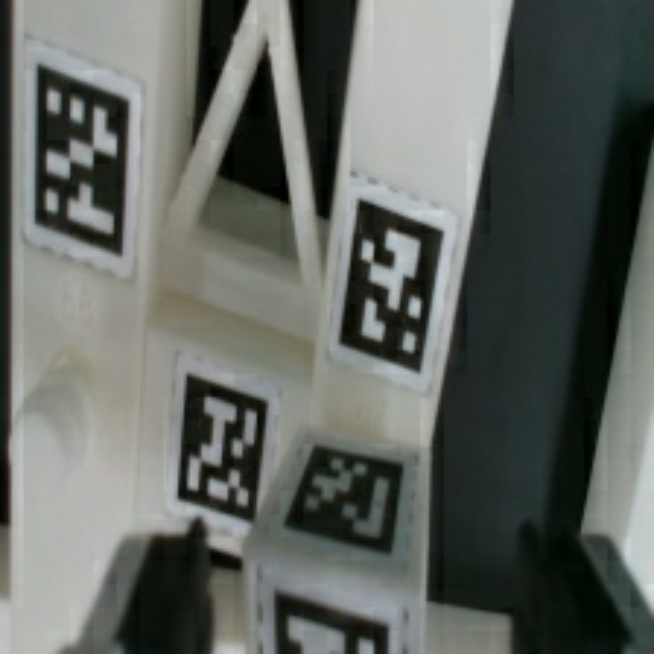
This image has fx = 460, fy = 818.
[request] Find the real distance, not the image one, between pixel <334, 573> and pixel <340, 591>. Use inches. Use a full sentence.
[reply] The estimated distance from pixel <340, 591> to pixel <334, 573> is 0.1 inches.
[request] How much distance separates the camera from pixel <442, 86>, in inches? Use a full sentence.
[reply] From the lens, pixel <442, 86> is about 3.9 inches away.
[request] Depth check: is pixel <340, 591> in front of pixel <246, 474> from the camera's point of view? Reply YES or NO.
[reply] YES
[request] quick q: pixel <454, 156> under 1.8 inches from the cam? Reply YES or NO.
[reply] NO
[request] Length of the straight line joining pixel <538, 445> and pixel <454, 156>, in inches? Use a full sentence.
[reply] The vector from pixel <538, 445> to pixel <454, 156> has a length of 6.0 inches.
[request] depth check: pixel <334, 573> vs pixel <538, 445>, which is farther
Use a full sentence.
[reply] Of pixel <334, 573> and pixel <538, 445>, the more distant from the viewpoint is pixel <538, 445>.
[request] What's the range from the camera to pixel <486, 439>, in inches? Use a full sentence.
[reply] The depth at pixel <486, 439> is 8.8 inches.
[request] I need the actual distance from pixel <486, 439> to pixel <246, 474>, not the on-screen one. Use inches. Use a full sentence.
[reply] A straight line from pixel <486, 439> to pixel <246, 474> would be 5.8 inches long.
